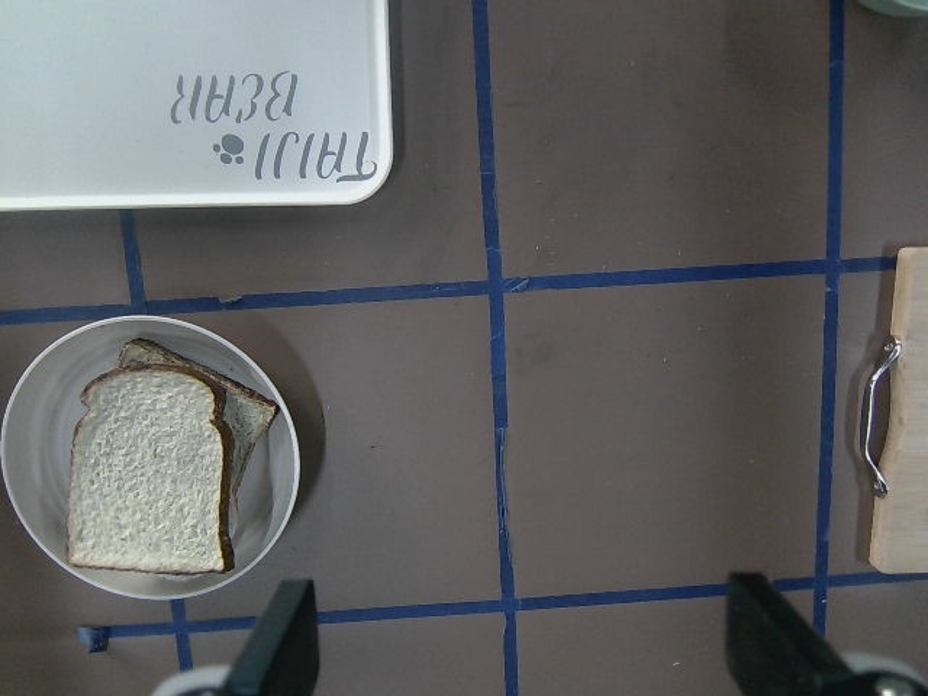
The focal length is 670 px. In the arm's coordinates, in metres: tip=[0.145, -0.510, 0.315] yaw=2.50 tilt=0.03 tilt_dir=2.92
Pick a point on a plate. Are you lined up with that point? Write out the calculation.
Plate: at (44, 413)
Spot straight below the gripper: (472, 386)
Gap right in the image ≈ -0.293 m
Gap up in the image ≈ -0.010 m
Image right, in the arm's axes = (cos(yaw), sin(yaw)) = (cos(2.50), sin(2.50)) = (-0.801, 0.598)
Image up, in the arm's axes = (-sin(yaw), cos(yaw)) = (-0.598, -0.801)
Move = gap right × image right + gap up × image up = -0.293 × (-0.801, 0.598) + (-0.010) × (-0.598, -0.801) = (0.241, -0.167) m
Goal = tip + move = (0.145, -0.510) + (0.241, -0.167) = (0.386, -0.677) m
Length of the move = √(0.241² + (-0.167)²) = 0.293 m
Lined up (within 0.02 m)? 0.293 ≥ 0.02, so no
